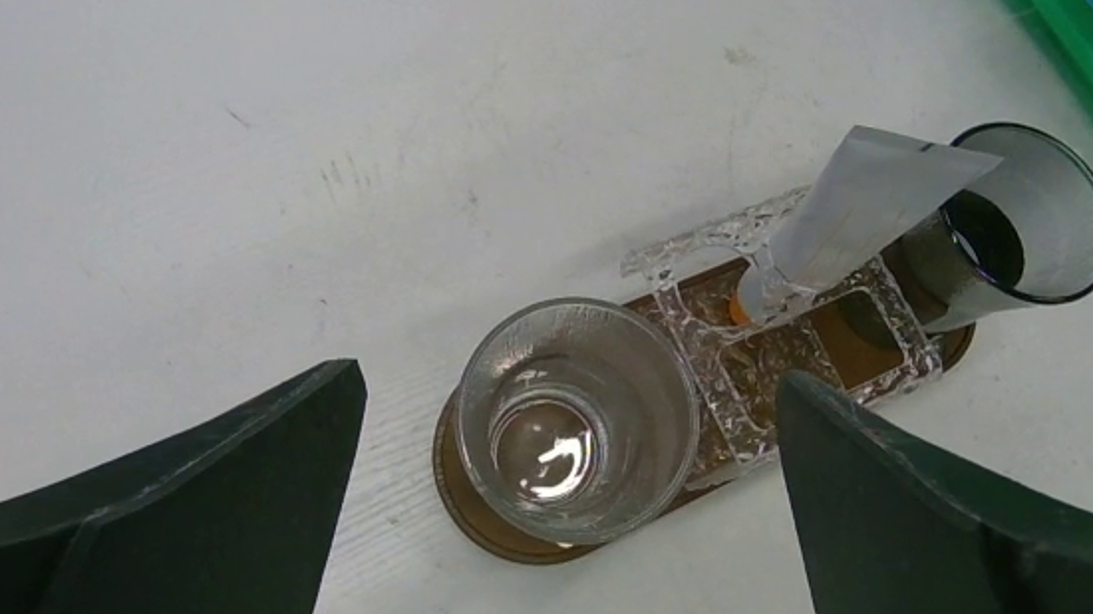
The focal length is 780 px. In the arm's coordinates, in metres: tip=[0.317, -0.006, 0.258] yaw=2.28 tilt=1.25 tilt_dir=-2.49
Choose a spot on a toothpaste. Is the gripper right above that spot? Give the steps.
Toothpaste: pixel (865, 195)
Going straight down, the gripper lands at: (507, 495)
Gap right in the image: about 0.111 m
Gap up in the image: about 0.089 m
Image right, in the arm's axes = (cos(yaw), sin(yaw)) = (cos(2.28), sin(2.28)) = (-0.651, 0.759)
Image up, in the arm's axes = (-sin(yaw), cos(yaw)) = (-0.759, -0.651)
Move = gap right * image right + gap up * image up = 0.111 * (-0.651, 0.759) + 0.089 * (-0.759, -0.651) = (-0.140, 0.026) m
Goal = tip + move = (0.317, -0.006) + (-0.140, 0.026) = (0.177, 0.020) m
Length of the move = sqrt((-0.140)^2 + 0.026^2) = 0.142 m
Lined up (within 0.02 m)? 0.142 >= 0.02, so no
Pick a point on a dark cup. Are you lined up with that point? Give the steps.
Dark cup: pixel (1024, 217)
Going straight down, the gripper lands at: (507, 495)
Gap right in the image: about 0.232 m
Gap up in the image: about 0.126 m
Image right, in the arm's axes = (cos(yaw), sin(yaw)) = (cos(2.28), sin(2.28)) = (-0.651, 0.759)
Image up, in the arm's axes = (-sin(yaw), cos(yaw)) = (-0.759, -0.651)
Move = gap right * image right + gap up * image up = 0.232 * (-0.651, 0.759) + 0.126 * (-0.759, -0.651) = (-0.247, 0.094) m
Goal = tip + move = (0.317, -0.006) + (-0.247, 0.094) = (0.070, 0.088) m
Length of the move = sqrt((-0.247)^2 + 0.094^2) = 0.264 m
Lined up (within 0.02 m)? 0.264 >= 0.02, so no
